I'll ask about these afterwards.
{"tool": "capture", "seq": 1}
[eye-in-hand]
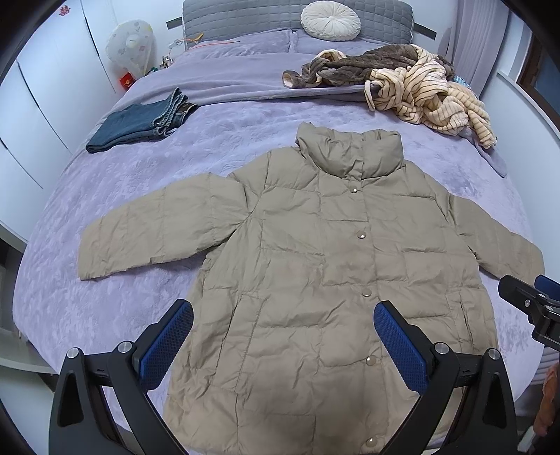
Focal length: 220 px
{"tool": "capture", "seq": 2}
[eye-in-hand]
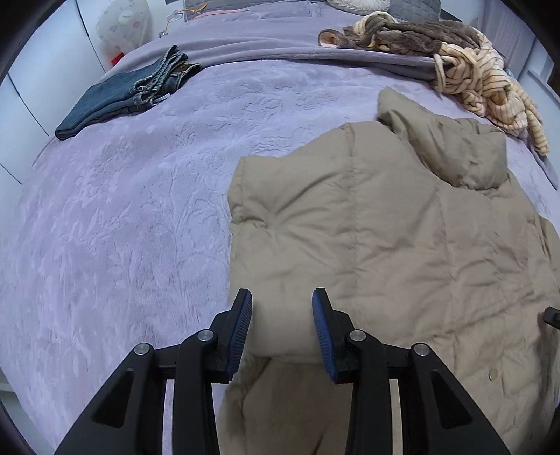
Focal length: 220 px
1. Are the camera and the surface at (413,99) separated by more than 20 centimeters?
yes
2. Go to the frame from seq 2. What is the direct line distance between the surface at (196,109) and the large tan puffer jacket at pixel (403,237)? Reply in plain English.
Approximately 32.6 centimeters.
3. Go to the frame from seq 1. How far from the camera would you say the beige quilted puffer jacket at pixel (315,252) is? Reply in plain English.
It's 34.3 centimeters away.
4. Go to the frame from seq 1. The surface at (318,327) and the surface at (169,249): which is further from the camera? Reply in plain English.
That would be the surface at (169,249).
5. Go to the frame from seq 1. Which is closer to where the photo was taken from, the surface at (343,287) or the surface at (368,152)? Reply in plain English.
The surface at (343,287), it seems.
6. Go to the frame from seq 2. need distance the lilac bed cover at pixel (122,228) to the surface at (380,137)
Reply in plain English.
Just about 30.2 centimeters.
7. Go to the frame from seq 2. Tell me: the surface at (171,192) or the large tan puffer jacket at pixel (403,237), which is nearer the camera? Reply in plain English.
The large tan puffer jacket at pixel (403,237), I think.
